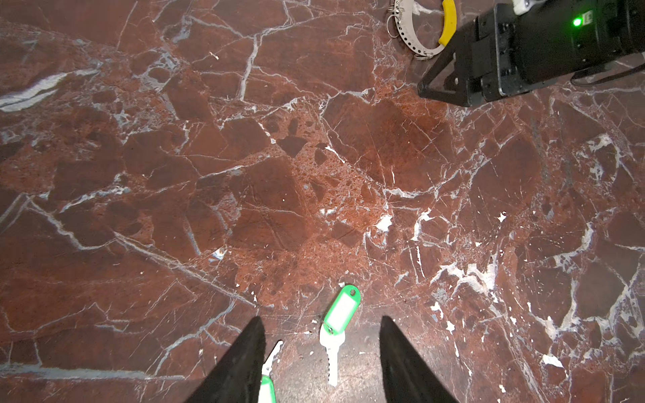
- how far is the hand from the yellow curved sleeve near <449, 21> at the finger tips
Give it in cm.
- Approximately 41.2 centimeters.
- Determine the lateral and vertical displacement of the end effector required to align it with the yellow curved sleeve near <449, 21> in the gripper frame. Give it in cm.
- 18.8 centimeters right, then 15.7 centimeters up.
